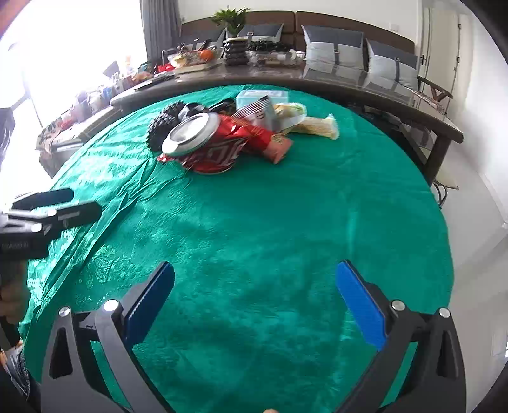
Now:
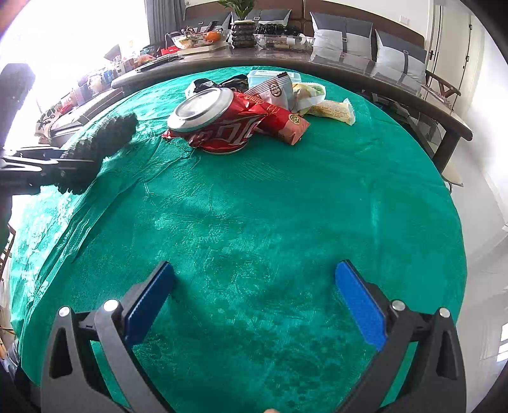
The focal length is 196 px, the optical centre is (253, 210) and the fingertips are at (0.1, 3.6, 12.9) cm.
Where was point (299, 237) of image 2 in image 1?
[278, 246]
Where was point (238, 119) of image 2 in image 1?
[225, 142]
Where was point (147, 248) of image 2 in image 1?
[145, 258]
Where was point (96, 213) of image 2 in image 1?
[100, 227]
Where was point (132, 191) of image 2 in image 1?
[132, 209]
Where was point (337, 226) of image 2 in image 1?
[314, 236]
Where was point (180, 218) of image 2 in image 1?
[174, 232]
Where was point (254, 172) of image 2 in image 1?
[240, 190]
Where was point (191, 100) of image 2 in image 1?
[183, 125]
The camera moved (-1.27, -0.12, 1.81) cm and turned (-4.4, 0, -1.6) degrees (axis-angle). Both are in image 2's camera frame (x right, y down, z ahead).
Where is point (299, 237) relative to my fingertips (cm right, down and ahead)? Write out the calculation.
Same point in image 1: (278, 246)
Lens distortion: small
Corrected for the turn = (278, 246) rotated by (4.4, 0, 1.6) degrees = (277, 231)
Parallax in x = 277 - 299 = -22 px
Pixels from centre = 277 - 253 = 24 px
Depth = (focal length * move right - pixels from centre * move ahead) / parallax = (196 * (-1.27) - 24 * 1.81) / (-22) = (-248.92 - 43.44) / (-22) = -292.36 / (-22) = 13.3 cm
Right of the camera = (x - centre x) * depth / focal length = (299 - 253) * 13.3 / 196 = 3.1 cm
Down from the camera = (y - centre y) * depth / focal length = (237 - 210) * 13.3 / 196 = 1.8 cm
From the fingertips = (right, down, depth) - fingertips = (3.1, 1.8, 13.3) - (0.1, 3.6, 12.9) = (3.0, -1.8, 0.4) cm
Would closing now pinch that exact spot? maybe
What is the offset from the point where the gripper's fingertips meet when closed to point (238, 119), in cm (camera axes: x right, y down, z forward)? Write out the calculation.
Same point in image 1: (225, 142)
Lens distortion: small
Corrected for the turn = (225, 142) rotated by (4.4, 0, 1.6) degrees = (226, 124)
Parallax in x = 226 - 238 = -12 px
Pixels from centre = 226 - 253 = -27 px
Depth = (focal length * move right - pixels from centre * move ahead) / parallax = (196 * (-1.27) - (-27) * 1.81) / (-12) = (-248.92 - (-48.87)) / (-12) = -200.05 / (-12) = 16.7 cm
Right of the camera: about -1.4 cm
Down from the camera: about -8.4 cm
From the fingertips = (right, down, depth) - fingertips = (-1.4, -8.4, 16.7) - (0.1, 3.6, 12.9) = (-1.5, -12.0, 3.8) cm
Would closing now pinch that exact spot? no
